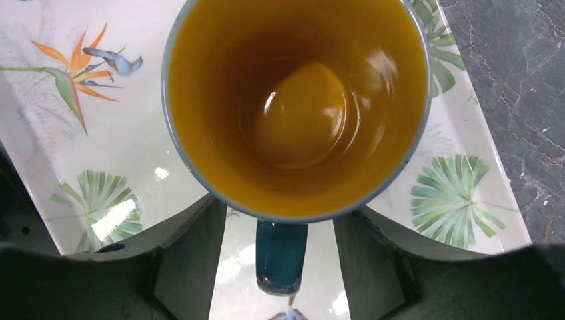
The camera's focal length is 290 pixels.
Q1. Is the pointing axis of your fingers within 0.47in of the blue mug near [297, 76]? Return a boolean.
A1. False

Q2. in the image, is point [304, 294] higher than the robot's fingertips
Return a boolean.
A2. False.

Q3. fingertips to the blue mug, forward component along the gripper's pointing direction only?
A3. The gripper's remaining advance to be level with the blue mug is 2.6in.

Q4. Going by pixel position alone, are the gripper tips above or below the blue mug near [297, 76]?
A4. In the picture, the gripper tips are below the blue mug near [297, 76].

